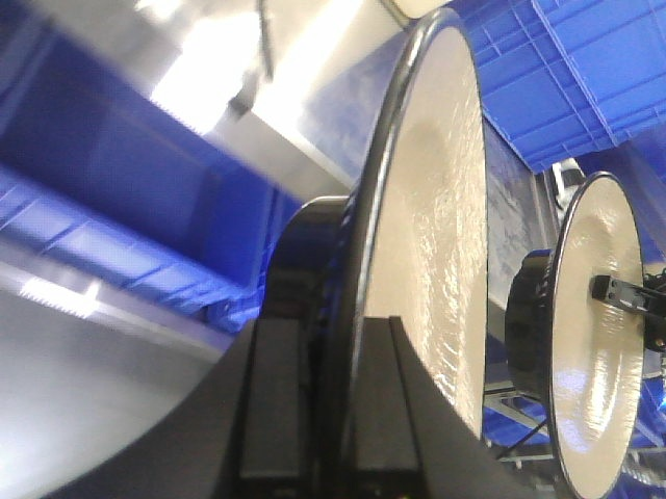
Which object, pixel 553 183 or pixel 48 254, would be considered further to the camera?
pixel 553 183

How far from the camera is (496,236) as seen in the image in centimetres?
78.3

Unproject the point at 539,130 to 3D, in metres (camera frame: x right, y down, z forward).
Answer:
(0.410, -0.187, 0.979)

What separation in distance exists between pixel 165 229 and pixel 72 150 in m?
0.189

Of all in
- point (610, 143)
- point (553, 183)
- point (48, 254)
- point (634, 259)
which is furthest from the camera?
point (553, 183)

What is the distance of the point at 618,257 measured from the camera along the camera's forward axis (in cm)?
45.0

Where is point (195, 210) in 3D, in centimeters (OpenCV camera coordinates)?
(-23.4, -3.4, 94.1)

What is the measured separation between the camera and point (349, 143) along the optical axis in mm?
512

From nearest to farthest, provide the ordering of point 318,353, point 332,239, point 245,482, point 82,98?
point 245,482, point 318,353, point 332,239, point 82,98

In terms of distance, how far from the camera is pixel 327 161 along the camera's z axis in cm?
46.7

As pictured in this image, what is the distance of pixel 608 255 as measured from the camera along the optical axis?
17.44 inches

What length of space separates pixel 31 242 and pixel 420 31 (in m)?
0.713

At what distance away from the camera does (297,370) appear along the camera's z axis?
0.092 metres

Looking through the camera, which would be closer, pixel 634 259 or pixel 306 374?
pixel 306 374

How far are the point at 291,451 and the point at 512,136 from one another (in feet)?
3.328

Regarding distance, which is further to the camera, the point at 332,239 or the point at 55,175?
the point at 55,175

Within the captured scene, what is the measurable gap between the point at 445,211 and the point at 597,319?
0.276 meters

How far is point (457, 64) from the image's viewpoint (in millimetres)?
188

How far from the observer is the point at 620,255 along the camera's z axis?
45.3 cm

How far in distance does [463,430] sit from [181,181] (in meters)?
0.918

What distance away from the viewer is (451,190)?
0.221 m

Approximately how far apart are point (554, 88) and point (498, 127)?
4.61 inches

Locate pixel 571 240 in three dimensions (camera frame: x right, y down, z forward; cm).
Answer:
(18.8, 0.9, 39.2)
